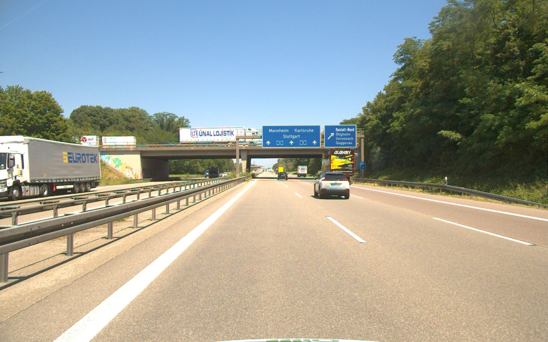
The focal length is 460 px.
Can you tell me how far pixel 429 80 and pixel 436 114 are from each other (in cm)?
751

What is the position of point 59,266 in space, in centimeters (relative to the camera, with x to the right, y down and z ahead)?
(-351, 150, 737)

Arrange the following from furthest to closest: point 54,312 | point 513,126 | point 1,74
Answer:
1. point 1,74
2. point 513,126
3. point 54,312

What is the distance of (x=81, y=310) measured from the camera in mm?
5031

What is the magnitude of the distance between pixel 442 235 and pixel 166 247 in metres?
6.65

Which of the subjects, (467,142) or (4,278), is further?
(467,142)

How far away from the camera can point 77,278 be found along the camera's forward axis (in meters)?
6.59

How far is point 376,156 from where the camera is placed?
72120mm

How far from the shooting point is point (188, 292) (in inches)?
227

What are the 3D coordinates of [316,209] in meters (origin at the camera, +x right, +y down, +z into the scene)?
(1.54, 1.62, 18.75)

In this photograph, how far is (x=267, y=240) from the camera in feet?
33.7

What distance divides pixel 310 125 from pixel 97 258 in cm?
6790

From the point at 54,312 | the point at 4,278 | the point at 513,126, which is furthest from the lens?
the point at 513,126

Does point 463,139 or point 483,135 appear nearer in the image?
point 483,135

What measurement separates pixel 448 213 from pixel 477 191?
13.2m

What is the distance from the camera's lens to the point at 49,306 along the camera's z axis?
5192mm

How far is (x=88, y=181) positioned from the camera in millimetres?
41527

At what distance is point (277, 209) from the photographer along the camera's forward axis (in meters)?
18.7

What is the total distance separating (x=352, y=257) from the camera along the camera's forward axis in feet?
27.3

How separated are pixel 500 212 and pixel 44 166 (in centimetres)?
2964

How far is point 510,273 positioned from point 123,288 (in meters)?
5.74

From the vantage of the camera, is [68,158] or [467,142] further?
[467,142]

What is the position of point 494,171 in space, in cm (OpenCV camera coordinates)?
(1652, 23, 3527)
